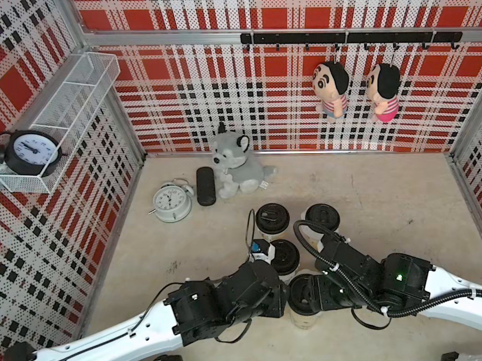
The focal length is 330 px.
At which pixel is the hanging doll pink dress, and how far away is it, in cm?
(384, 79), 97.5 cm
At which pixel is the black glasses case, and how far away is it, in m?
(205, 176), 1.151 m
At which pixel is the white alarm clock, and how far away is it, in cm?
(172, 203), 104.7 cm
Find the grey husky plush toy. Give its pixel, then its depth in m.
(238, 171), 1.046 m
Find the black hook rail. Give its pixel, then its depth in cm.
(425, 38), 90.3 cm
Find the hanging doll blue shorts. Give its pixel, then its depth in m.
(330, 78), 0.930 m
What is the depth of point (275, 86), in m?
1.077
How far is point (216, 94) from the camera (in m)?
1.092
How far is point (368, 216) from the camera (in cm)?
106.6
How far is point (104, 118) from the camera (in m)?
1.048
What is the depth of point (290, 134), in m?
1.246
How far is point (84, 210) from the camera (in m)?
0.949
